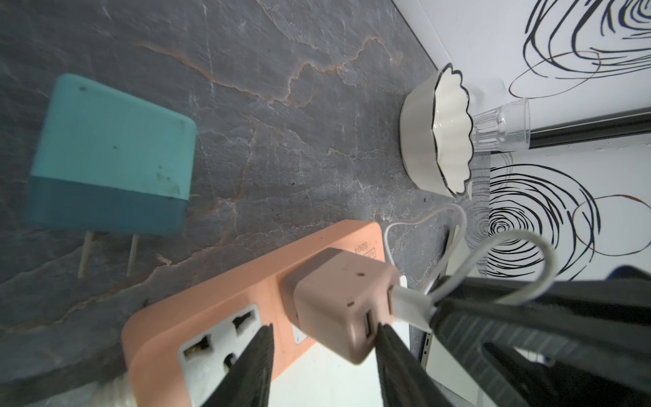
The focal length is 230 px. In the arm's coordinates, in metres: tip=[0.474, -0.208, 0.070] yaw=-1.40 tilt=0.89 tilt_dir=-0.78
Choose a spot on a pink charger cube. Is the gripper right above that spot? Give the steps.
Pink charger cube: at (345, 299)
Where the gripper would land: (323, 334)
Error right in the picture ≈ 0.003 m
Error up in the picture ≈ 0.016 m
Picture right, in the arm's axes = (cos(yaw), sin(yaw)) = (cos(-1.40), sin(-1.40)) = (0.170, -0.985)
Picture up, in the arm's axes = (-sin(yaw), cos(yaw)) = (0.985, 0.170)
Move = error right * picture right + error up * picture up = 0.003 * (0.170, -0.985) + 0.016 * (0.985, 0.170) = (0.016, 0.000) m
New position = tip + move = (0.474, -0.208) + (0.016, 0.000) = (0.490, -0.208) m
Length of the move = sqrt(0.016^2 + 0.000^2) = 0.016 m
Lined up (within 0.02 m)? 0.016 < 0.02, so yes
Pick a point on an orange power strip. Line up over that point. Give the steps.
Orange power strip: at (211, 299)
Where the gripper would land: (323, 334)
Error right in the picture ≈ -0.031 m
Error up in the picture ≈ 0.013 m
Picture right, in the arm's axes = (cos(yaw), sin(yaw)) = (cos(-1.40), sin(-1.40)) = (0.170, -0.985)
Picture up, in the arm's axes = (-sin(yaw), cos(yaw)) = (0.985, 0.170)
Move = error right * picture right + error up * picture up = -0.031 * (0.170, -0.985) + 0.013 * (0.985, 0.170) = (0.008, 0.033) m
New position = tip + move = (0.474, -0.208) + (0.008, 0.033) = (0.482, -0.175) m
Length of the move = sqrt(0.008^2 + 0.033^2) = 0.034 m
Lined up to begin with (within 0.02 m)? 0.034 >= 0.02, so no
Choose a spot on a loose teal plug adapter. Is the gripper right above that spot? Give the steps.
Loose teal plug adapter: at (113, 141)
Where the gripper would land: (323, 334)
Error right in the picture ≈ -0.063 m
Error up in the picture ≈ 0.072 m
Picture right, in the arm's axes = (cos(yaw), sin(yaw)) = (cos(-1.40), sin(-1.40)) = (0.170, -0.985)
Picture up, in the arm's axes = (-sin(yaw), cos(yaw)) = (0.985, 0.170)
Move = error right * picture right + error up * picture up = -0.063 * (0.170, -0.985) + 0.072 * (0.985, 0.170) = (0.060, 0.074) m
New position = tip + move = (0.474, -0.208) + (0.060, 0.074) = (0.534, -0.134) m
Length of the move = sqrt(0.060^2 + 0.074^2) = 0.095 m
Lined up (within 0.02 m)? 0.095 >= 0.02, so no
